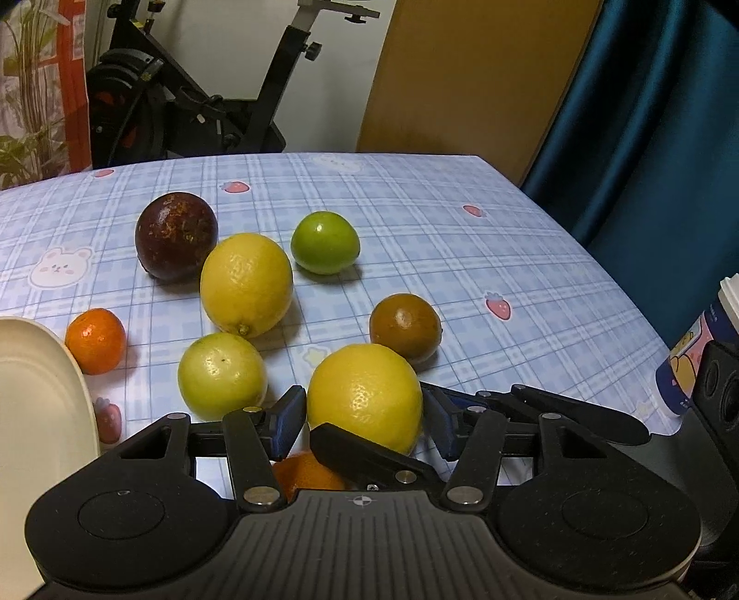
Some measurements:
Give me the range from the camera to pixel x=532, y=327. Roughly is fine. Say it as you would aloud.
twenty-seven centimetres
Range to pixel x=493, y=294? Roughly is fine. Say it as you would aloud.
twenty-nine centimetres
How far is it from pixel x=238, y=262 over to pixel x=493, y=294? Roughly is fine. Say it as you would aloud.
twenty-one centimetres
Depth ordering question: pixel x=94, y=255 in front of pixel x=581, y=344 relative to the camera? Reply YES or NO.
YES
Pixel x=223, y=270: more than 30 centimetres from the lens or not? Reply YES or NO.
NO
